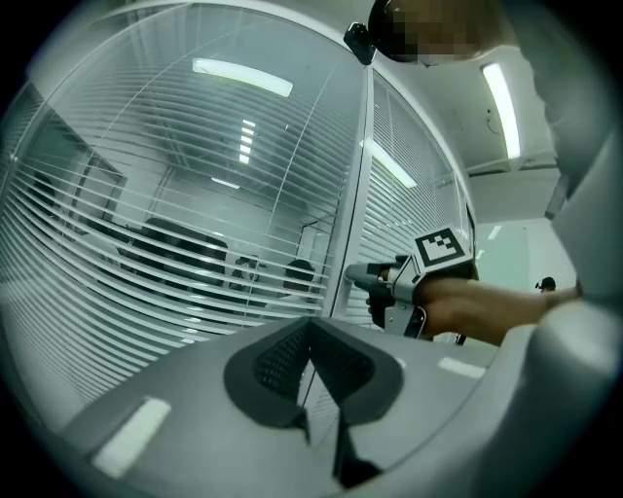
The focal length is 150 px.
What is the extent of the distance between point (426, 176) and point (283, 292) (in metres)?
0.876

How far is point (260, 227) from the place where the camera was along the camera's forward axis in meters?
0.251

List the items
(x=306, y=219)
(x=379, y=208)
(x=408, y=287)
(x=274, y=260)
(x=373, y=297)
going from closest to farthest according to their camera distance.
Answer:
1. (x=408, y=287)
2. (x=373, y=297)
3. (x=274, y=260)
4. (x=306, y=219)
5. (x=379, y=208)

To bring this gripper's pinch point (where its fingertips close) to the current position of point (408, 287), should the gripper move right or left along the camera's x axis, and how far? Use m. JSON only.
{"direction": "right", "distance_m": 0.101}

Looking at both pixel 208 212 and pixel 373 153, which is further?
pixel 373 153

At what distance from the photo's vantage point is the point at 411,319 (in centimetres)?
14.0

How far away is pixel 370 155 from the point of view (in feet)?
1.141

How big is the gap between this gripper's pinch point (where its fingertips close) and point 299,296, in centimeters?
17.3

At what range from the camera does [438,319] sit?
121 millimetres

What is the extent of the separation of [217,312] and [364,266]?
0.255m

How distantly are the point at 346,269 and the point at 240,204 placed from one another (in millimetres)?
223

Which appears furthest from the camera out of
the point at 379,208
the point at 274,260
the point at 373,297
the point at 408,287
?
the point at 379,208

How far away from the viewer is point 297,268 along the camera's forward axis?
0.275 meters

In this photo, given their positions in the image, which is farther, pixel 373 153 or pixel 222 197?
pixel 373 153

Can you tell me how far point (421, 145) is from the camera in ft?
2.127

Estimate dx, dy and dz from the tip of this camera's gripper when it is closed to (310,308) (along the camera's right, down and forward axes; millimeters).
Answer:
(-12, 72, 179)

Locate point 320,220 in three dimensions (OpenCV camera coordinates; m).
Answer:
(0.018, -0.059, 0.307)

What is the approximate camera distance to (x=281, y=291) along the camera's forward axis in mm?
258

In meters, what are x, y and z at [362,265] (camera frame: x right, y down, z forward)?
(0.084, 0.028, 0.235)

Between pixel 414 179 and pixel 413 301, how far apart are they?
622 millimetres

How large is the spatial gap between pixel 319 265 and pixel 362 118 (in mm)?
494

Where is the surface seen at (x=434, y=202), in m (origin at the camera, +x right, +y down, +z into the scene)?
(0.652, -0.241, 0.631)

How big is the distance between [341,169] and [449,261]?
0.312 meters

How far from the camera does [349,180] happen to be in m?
0.343

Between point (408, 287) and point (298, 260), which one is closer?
point (408, 287)

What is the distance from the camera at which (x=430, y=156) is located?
704 millimetres

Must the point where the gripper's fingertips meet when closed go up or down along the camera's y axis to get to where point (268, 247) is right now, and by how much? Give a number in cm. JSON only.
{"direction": "up", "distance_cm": 5.4}
